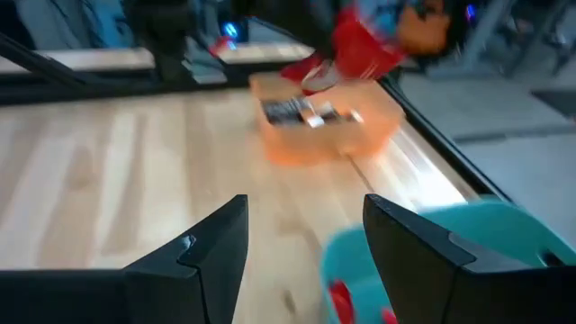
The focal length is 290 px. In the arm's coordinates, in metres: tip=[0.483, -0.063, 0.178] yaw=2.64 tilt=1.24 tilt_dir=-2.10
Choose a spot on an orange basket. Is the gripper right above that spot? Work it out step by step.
Orange basket: pixel (299, 144)
Going straight down, the gripper lands: below the picture
Error right in the picture: about 0.013 m
Error up in the picture: about 0.217 m
Picture right, in the arm's axes = (cos(yaw), sin(yaw)) = (cos(2.64), sin(2.64)) = (-0.877, 0.481)
Picture up, in the arm's axes = (-sin(yaw), cos(yaw)) = (-0.481, -0.877)
Move = error right * picture right + error up * picture up = 0.013 * (-0.877, 0.481) + 0.217 * (-0.481, -0.877) = (-0.116, -0.184) m
Goal = tip + move = (0.483, -0.063) + (-0.116, -0.184) = (0.367, -0.247) m
Length of the move = sqrt((-0.116)^2 + (-0.184)^2) = 0.218 m
Lined up (within 0.02 m)? 0.218 >= 0.02, so no
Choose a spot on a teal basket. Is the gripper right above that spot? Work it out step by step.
Teal basket: pixel (492, 223)
Going straight down, the gripper lands: below the picture
Error right in the picture: about 0.188 m
Error up in the picture: about 0.098 m
Picture right, in the arm's axes = (cos(yaw), sin(yaw)) = (cos(2.64), sin(2.64)) = (-0.877, 0.481)
Picture up, in the arm's axes = (-sin(yaw), cos(yaw)) = (-0.481, -0.877)
Move = error right * picture right + error up * picture up = 0.188 * (-0.877, 0.481) + 0.098 * (-0.481, -0.877) = (-0.212, 0.004) m
Goal = tip + move = (0.483, -0.063) + (-0.212, 0.004) = (0.271, -0.059) m
Length of the move = sqrt((-0.212)^2 + 0.004^2) = 0.212 m
Lined up (within 0.02 m)? 0.212 >= 0.02, so no
